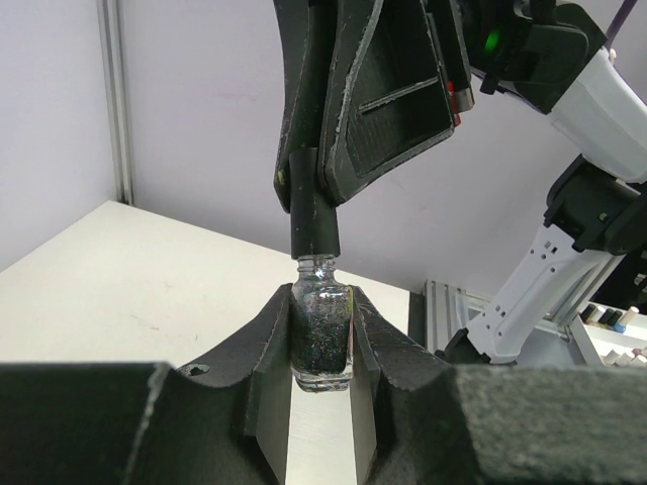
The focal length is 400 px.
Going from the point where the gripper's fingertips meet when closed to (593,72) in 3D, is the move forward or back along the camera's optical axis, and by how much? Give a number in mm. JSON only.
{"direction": "forward", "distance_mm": 123}

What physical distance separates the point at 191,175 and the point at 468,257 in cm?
62.7

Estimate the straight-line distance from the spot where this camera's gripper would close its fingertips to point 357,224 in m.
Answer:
0.711

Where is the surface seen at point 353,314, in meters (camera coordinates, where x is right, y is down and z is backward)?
(0.008, 0.020, -0.118)

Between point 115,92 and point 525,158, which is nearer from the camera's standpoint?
point 525,158

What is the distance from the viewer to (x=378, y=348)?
3.52 inches

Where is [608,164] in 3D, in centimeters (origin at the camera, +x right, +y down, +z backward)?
(25.8, -7.7, -35.8)

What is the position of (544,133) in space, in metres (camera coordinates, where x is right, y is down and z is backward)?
(0.375, -0.197, -0.674)

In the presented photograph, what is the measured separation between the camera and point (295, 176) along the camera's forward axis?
0.134m

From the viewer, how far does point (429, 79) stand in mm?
163

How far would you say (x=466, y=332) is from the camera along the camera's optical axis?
1.849ft

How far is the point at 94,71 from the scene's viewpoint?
73.3 centimetres

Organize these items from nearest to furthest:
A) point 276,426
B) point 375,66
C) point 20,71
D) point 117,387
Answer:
point 117,387 < point 276,426 < point 375,66 < point 20,71

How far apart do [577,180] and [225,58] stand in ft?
2.000

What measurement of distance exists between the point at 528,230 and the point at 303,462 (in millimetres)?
594

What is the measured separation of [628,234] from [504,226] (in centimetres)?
39.3

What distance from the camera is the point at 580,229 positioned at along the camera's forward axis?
0.429 meters

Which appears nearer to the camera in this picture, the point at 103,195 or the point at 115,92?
the point at 115,92

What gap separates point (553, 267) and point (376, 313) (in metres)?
0.418

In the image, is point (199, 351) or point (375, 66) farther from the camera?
point (199, 351)

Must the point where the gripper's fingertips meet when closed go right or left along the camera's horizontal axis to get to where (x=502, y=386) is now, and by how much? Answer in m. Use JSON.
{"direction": "right", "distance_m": 0.016}

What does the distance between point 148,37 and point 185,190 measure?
1.017ft

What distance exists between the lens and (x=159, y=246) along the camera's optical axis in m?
0.796

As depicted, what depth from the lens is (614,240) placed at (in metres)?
0.400

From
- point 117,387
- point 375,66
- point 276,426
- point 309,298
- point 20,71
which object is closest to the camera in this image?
point 117,387

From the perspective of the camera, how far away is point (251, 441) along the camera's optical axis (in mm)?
68

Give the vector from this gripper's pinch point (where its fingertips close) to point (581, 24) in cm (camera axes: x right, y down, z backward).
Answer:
(16.4, -15.9, -10.0)
